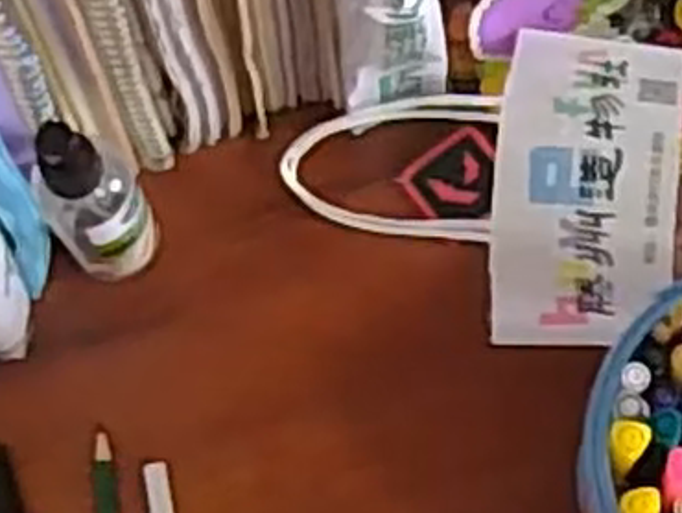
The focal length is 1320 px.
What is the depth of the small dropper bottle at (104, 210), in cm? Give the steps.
Edges: (44, 122), (136, 276)
Real span ≈ 7.2 cm
Span in pixels = sqrt((136 - 44)^2 + (276 - 122)^2) = 179 px
Distance from the camera = focal length * real span / span in pixels = 1320 * 7.2 / 179 = 53.1 cm
